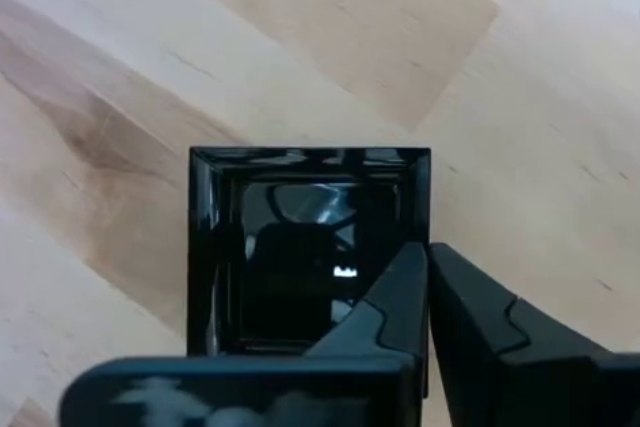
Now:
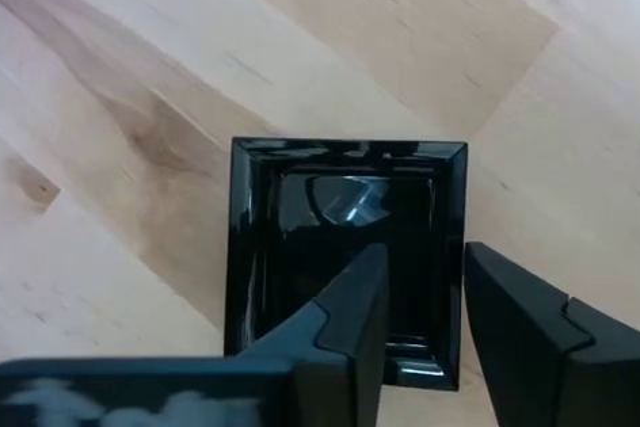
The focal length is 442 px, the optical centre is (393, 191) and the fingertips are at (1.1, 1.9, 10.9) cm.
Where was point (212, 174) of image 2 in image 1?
[158, 173]
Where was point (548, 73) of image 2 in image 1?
[491, 55]
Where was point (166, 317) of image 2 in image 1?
[120, 324]
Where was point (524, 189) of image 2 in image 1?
[473, 172]
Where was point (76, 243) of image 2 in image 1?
[18, 252]
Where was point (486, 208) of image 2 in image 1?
[440, 198]
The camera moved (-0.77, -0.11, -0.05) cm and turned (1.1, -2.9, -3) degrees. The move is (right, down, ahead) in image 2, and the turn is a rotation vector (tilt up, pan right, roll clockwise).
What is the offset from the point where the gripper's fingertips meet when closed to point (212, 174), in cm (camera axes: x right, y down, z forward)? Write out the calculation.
In image 1: (158, 173)
Lens distortion: small
Corrected for the turn = (158, 173) rotated by (-1.1, 2.9, 3) degrees = (187, 170)
Shift in x = 187 - 212 = -25 px
Pixels from centre = 187 - 393 = -206 px
Depth = (focal length · move right - pixels from centre · move ahead) / shift = (442 · (-0.77) - (-206) · (-0.05)) / (-25) = (-340.34 - 10.3) / (-25) = -350.64 / (-25) = 14.0 cm
Right of the camera = (x - centre x) · depth / focal length = (212 - 393) · 14.0 / 442 = -5.7 cm
Down from the camera = (y - centre y) · depth / focal length = (174 - 191) · 14.0 / 442 = -0.5 cm
Offset = (right, down, depth) - fingertips = (-5.7, -0.5, 14.0) - (1.1, 1.9, 10.9) = (-6.8, -2.4, 3.1) cm
Between the fingers? no
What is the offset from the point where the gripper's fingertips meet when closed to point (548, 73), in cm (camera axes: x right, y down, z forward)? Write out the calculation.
In image 1: (491, 55)
Lens distortion: small
Corrected for the turn = (491, 55) rotated by (-1.1, 2.9, 3) degrees = (521, 68)
Shift in x = 521 - 548 = -27 px
Pixels from centre = 521 - 393 = 128 px
Depth = (focal length · move right - pixels from centre · move ahead) / shift = (442 · (-0.77) - 128 · (-0.05)) / (-27) = (-340.34 - (-6.4)) / (-27) = -333.94 / (-27) = 12.4 cm
Right of the camera = (x - centre x) · depth / focal length = (548 - 393) · 12.4 / 442 = 4.3 cm
Down from the camera = (y - centre y) · depth / focal length = (73 - 191) · 12.4 / 442 = -3.3 cm
Offset = (right, down, depth) - fingertips = (4.3, -3.3, 12.4) - (1.1, 1.9, 10.9) = (3.2, -5.2, 1.5) cm
Between the fingers? no
